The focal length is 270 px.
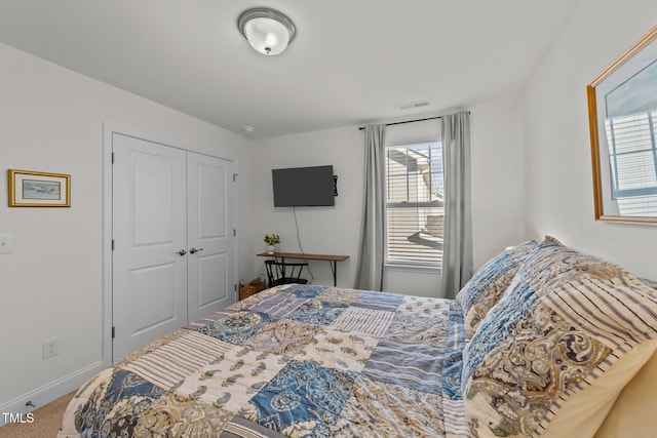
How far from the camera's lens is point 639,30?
110cm

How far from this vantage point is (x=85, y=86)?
90.0 inches

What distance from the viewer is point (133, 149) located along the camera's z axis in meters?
2.66

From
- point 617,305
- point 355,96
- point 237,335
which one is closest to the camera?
point 617,305

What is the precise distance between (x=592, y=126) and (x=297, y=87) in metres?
2.13

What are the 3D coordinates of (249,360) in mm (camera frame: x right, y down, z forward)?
(-340, 612, 1188)

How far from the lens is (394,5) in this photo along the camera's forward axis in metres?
1.56

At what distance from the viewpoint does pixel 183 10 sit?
1.57 metres

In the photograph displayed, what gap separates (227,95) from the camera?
269cm

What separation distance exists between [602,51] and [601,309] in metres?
1.40

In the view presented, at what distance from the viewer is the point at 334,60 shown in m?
2.10

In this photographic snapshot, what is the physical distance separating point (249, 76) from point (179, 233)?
188 cm

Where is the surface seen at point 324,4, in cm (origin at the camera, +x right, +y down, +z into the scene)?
(-2, -120, 154)

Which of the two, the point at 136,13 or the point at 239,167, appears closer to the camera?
the point at 136,13

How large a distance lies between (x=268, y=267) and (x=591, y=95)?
367 centimetres

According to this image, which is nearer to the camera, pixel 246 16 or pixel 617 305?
pixel 617 305

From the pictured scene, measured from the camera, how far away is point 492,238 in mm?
3000

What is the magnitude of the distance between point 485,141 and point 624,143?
1982 millimetres

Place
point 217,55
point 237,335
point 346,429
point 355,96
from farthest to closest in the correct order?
point 355,96
point 217,55
point 237,335
point 346,429

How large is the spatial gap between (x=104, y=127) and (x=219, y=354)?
7.74 ft

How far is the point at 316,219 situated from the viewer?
3.85 meters

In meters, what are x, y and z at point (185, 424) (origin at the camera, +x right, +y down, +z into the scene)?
(-0.44, 0.63, 0.84)

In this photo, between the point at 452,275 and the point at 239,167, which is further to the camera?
the point at 239,167
